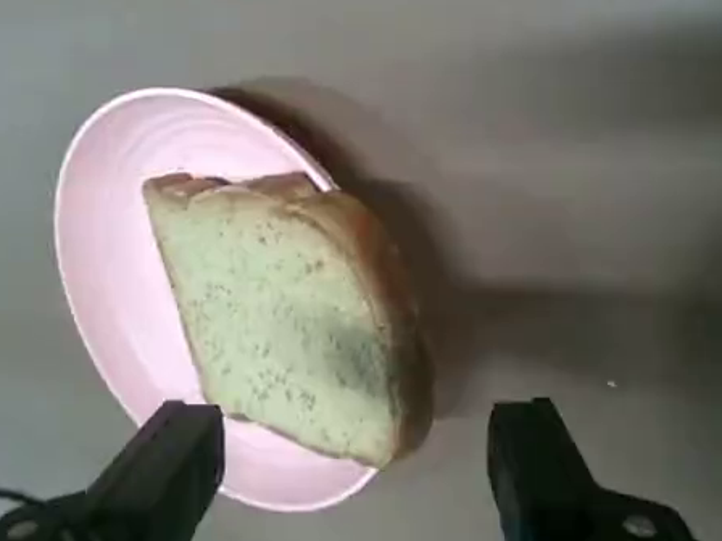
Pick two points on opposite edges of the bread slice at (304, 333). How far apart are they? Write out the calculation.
Actual size ≈ 10.5 cm
Edges: (256, 180), (342, 455)
Size in the image = √((342 − 256)² + (455 − 180)²) = 288 px
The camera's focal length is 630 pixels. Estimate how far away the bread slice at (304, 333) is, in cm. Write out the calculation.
Depth = focal length × actual size / size in the image = 630 × 10.5 / 288 = 23.0 cm
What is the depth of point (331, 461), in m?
0.275
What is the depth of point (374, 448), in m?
0.213
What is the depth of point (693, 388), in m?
0.205
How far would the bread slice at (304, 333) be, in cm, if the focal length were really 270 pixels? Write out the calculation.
Depth = focal length × actual size / size in the image = 270 × 10.5 / 288 = 9.8 cm
